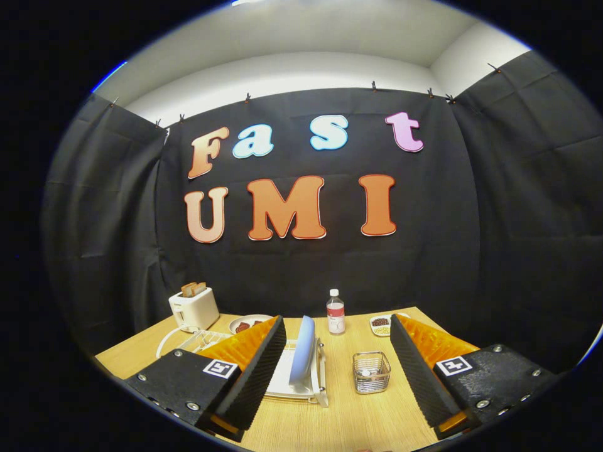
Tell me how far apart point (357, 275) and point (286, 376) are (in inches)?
21.82

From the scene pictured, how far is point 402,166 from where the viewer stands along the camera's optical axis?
2.603ft

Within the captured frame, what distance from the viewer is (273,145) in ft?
2.909

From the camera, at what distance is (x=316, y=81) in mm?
892

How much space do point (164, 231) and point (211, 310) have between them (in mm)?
562

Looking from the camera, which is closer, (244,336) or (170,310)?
(244,336)

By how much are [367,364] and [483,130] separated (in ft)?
3.819

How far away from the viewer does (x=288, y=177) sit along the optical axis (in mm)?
869

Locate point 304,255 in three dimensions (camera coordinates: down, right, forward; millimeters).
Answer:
(138, 12, 847)

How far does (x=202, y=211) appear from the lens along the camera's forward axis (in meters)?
0.935

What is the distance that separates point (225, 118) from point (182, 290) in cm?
98.7

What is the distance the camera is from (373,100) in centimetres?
82.0

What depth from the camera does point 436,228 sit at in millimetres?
754

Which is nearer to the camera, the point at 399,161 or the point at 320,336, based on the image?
the point at 320,336

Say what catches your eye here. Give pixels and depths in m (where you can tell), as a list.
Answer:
- small white dish (380,324): 0.569 m
- white dish rack (296,382): 0.245 m
- round plate (247,324)
- small wire basket (372,371)
- light blue plate (305,348): 0.283 m
- clear bottle (336,312)

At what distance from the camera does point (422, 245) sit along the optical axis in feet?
2.531

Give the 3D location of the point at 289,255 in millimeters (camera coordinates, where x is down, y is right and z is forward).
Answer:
(143, -51, 857)

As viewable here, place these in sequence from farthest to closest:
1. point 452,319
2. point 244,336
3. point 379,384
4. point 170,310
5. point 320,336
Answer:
point 170,310
point 452,319
point 320,336
point 379,384
point 244,336
